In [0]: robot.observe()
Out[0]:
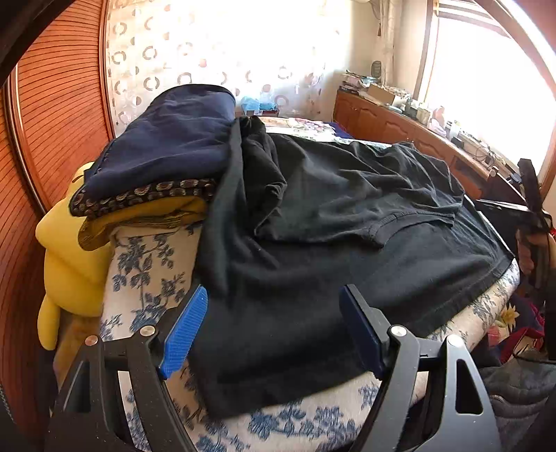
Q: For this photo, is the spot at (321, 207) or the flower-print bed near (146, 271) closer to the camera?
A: flower-print bed near (146, 271)
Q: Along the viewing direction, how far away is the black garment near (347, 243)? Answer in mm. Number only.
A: 194
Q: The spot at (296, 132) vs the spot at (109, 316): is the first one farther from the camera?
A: yes
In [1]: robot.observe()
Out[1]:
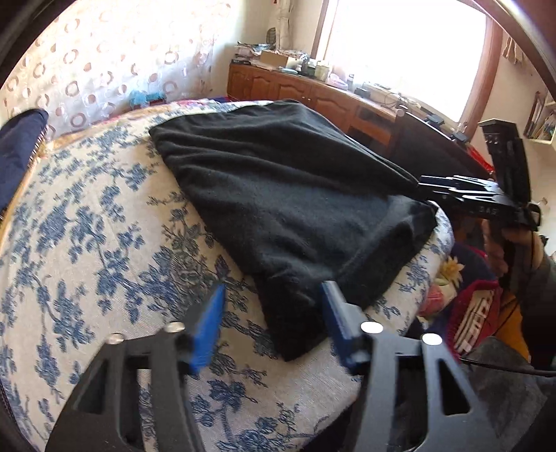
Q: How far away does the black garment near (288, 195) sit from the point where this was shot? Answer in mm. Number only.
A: 180
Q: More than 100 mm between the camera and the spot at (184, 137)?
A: yes
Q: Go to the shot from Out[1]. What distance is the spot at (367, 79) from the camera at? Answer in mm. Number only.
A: 1165
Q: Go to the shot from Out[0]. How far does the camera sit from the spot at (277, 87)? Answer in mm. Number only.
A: 1672
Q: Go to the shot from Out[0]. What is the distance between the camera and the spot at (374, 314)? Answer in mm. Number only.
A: 80
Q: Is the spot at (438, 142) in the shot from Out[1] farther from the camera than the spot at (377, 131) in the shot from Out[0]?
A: no
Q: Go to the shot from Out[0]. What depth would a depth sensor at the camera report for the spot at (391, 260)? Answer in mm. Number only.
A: 180
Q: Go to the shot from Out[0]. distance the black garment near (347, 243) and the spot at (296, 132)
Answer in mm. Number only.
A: 1156
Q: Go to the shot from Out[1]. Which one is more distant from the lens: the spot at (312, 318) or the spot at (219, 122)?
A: spot at (219, 122)
